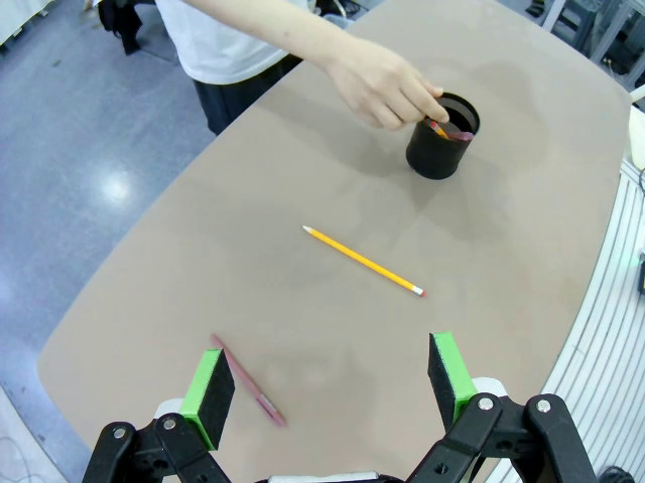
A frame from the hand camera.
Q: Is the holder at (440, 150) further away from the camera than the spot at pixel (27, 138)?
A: No
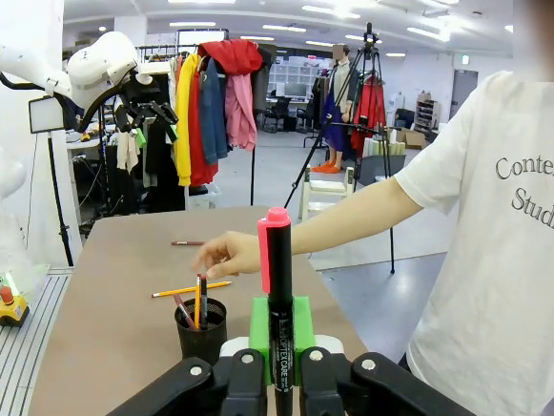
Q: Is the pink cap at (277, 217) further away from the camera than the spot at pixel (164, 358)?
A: No
